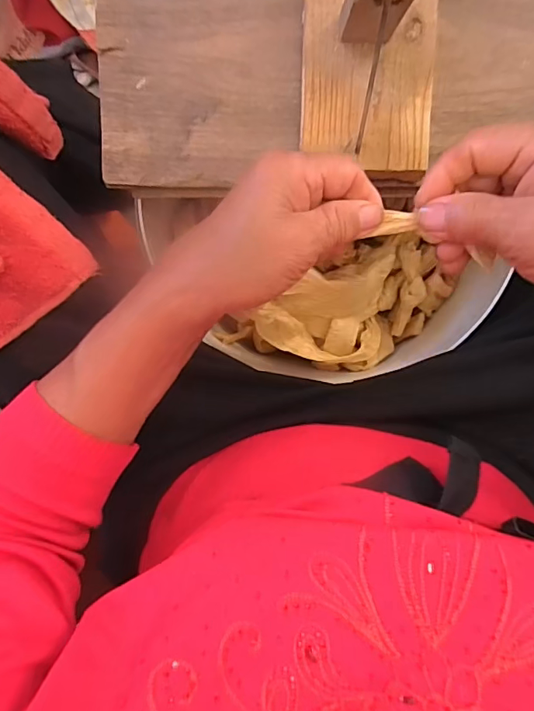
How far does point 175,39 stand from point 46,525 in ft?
1.084

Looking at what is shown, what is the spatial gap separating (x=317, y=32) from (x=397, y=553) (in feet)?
1.079

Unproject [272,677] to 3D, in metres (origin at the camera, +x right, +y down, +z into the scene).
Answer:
(0.002, 0.128, 0.193)

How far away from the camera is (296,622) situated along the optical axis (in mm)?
210

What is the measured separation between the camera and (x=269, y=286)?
24.6 centimetres

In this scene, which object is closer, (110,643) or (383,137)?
(110,643)

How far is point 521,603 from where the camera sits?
0.218 metres

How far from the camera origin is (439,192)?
26.4 centimetres

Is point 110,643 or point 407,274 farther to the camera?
point 407,274

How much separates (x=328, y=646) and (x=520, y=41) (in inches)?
15.91

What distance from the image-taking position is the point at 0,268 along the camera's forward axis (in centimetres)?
28.1

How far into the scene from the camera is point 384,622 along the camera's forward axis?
216 millimetres

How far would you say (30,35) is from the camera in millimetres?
587

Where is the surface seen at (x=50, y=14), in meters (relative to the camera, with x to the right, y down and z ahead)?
(-0.229, -0.361, 0.529)

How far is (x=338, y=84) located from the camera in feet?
1.095

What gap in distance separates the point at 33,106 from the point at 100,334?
0.179 meters

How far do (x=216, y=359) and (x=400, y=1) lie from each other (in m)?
0.246

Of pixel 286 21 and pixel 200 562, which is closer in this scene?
pixel 200 562

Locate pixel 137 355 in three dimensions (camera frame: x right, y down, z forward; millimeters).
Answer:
(-67, 0, 256)

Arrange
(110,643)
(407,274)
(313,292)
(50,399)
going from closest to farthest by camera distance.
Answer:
(110,643) < (50,399) < (313,292) < (407,274)

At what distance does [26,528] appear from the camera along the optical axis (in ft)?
0.850

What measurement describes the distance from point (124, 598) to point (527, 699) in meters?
0.178

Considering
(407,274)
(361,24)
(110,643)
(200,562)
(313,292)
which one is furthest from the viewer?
(407,274)
